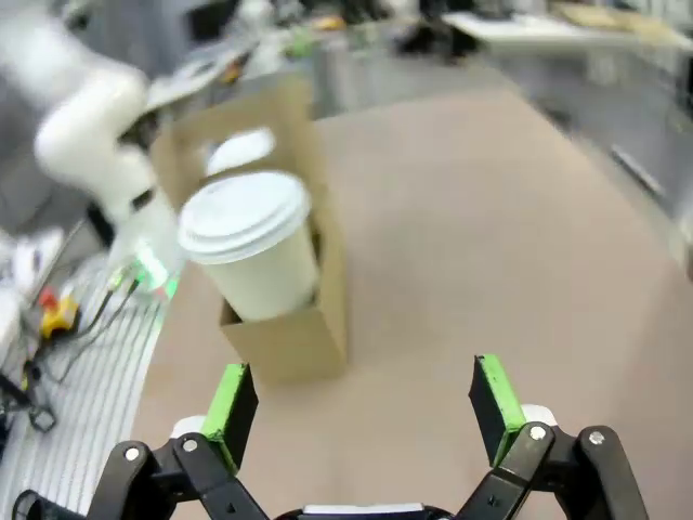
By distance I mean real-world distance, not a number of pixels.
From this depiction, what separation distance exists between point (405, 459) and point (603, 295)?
0.242 m

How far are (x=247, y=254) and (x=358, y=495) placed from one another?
0.190 m

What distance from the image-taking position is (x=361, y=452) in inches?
11.20

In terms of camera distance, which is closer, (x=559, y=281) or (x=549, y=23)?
(x=559, y=281)

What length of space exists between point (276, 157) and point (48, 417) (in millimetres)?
658

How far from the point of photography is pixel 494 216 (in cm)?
44.7

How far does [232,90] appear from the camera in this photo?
1888mm

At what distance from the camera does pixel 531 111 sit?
639 mm

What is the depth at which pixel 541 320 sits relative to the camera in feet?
1.075

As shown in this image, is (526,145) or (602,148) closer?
(526,145)

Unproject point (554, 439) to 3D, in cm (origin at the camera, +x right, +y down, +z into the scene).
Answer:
(5.9, 4.8, 9.4)

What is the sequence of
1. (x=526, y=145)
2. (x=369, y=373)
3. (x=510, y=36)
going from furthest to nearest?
(x=510, y=36) → (x=526, y=145) → (x=369, y=373)

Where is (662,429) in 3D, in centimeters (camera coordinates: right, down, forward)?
(24.7, 12.5, 21.8)

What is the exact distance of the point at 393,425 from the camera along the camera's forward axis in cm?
29.5

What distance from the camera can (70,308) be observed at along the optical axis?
72.5cm

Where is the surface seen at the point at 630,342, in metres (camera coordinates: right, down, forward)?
(0.252, 0.065, 0.281)

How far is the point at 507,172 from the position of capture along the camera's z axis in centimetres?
50.7

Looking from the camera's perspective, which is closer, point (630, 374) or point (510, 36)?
point (630, 374)

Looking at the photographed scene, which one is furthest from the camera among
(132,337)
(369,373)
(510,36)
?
(510,36)

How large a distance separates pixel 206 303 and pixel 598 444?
441 mm

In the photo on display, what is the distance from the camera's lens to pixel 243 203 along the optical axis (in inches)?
9.81

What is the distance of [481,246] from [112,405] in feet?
2.027

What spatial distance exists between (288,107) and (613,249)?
0.359 m
